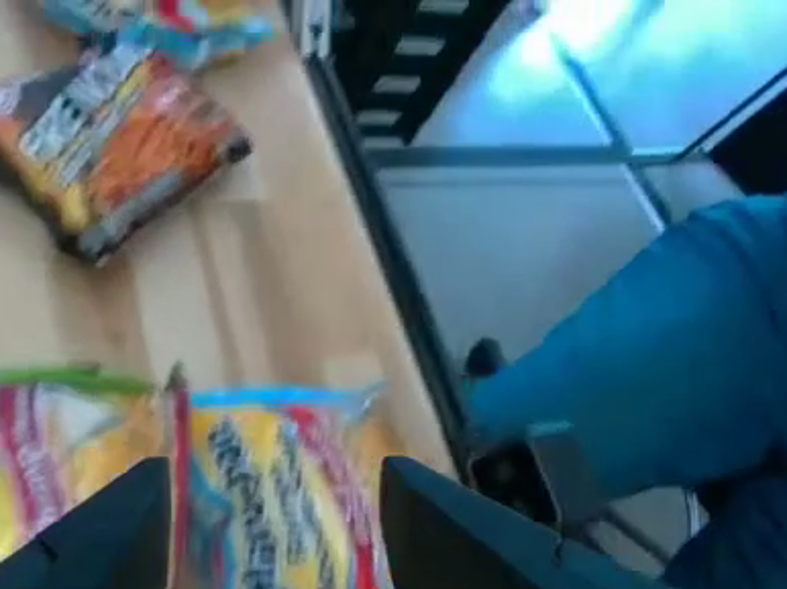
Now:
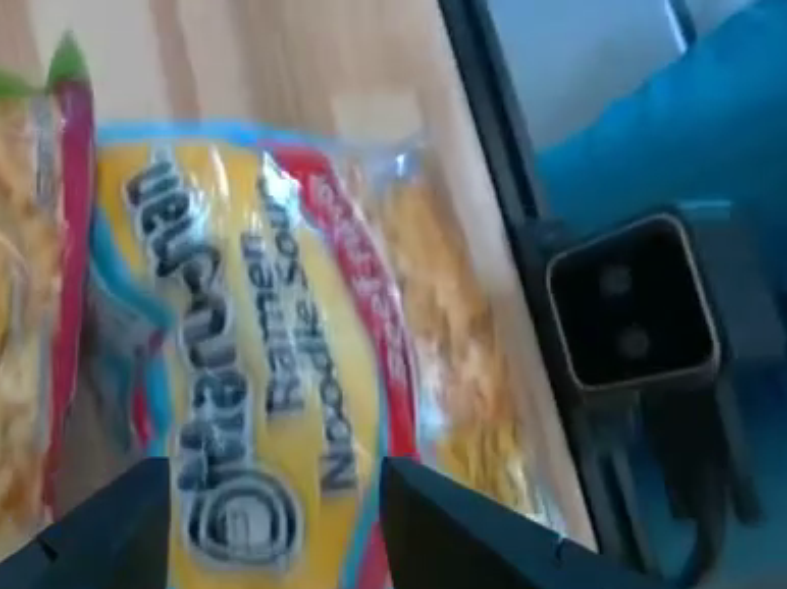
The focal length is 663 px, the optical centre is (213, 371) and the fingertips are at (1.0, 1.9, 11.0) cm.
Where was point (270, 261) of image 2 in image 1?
[286, 476]
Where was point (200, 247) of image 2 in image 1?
[248, 474]
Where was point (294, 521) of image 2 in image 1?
out of view
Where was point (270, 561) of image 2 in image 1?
out of view
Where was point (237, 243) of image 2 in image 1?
[268, 468]
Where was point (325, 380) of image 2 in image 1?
[318, 543]
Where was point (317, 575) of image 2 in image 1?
out of view
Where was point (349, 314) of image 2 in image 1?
[332, 505]
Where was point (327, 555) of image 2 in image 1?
out of view
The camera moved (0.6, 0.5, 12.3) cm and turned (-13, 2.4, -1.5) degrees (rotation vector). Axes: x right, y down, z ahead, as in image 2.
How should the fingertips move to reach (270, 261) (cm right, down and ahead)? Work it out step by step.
Same point in image 1: (286, 476)
Lens distortion: small
Corrected for the turn = (286, 476) rotated by (13, -2.4, 1.5) degrees = (257, 326)
Shift in y = 326 − 261 = 65 px
Pixels from centre = 326 − 371 = -45 px
Depth = (focal length × move down − pixels from centre × move ahead) / shift = (663 × 0.5 − (-45) × 12.3) / 65 = (331.5 − (-553.5)) / 65 = 885 / 65 = 13.6 cm
Right of the camera = (x − centre x) × depth / focal length = (270 − 213) × 13.6 / 663 = 1.2 cm
Down from the camera = (y − centre y) × depth / focal length = (261 − 371) × 13.6 / 663 = -2.3 cm
From the fingertips = (right, down, depth) − fingertips = (1.2, -2.3, 13.6) − (1.0, 1.9, 11.0) = (0.2, -4.2, 2.6) cm
Between the fingers? no
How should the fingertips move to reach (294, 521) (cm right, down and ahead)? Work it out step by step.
Same point in image 1: out of view, so can't triangulate
Depth by eye ≈ 12.7 cm
Right of the camera = (x − centre x) × depth / focal length = (294 − 213) × 12.7 / 663 = 1.6 cm
Down from the camera = (y − centre y) × depth / focal length = (521 − 371) × 12.7 / 663 = 2.9 cm
From the fingertips = (right, down, depth) − fingertips = (1.6, 2.9, 12.7) − (1.0, 1.9, 11.0) = (0.6, 1.0, 1.7) cm
Between the fingers? maybe
